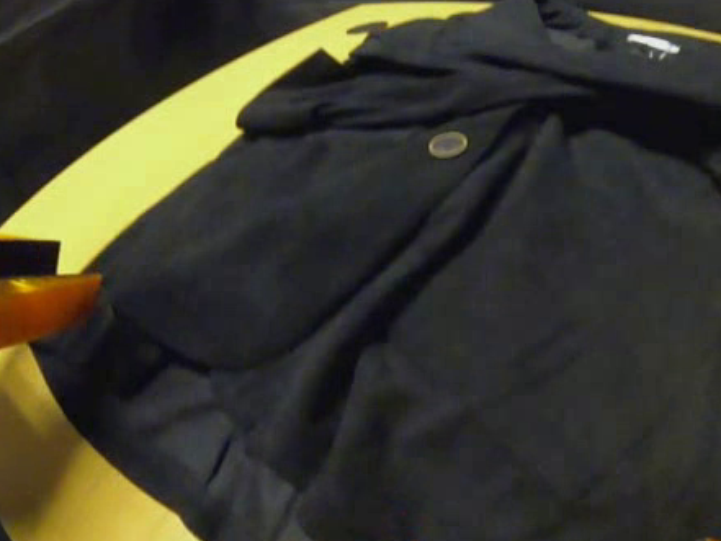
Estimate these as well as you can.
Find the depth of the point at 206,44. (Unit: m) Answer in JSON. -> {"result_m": 0.89}
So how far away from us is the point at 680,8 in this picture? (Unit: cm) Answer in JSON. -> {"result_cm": 59}
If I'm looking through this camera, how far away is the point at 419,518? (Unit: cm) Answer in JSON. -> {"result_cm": 16}
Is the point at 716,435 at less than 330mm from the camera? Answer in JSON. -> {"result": true}
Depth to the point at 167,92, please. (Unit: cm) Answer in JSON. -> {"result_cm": 98}
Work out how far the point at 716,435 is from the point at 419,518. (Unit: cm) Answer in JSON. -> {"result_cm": 12}
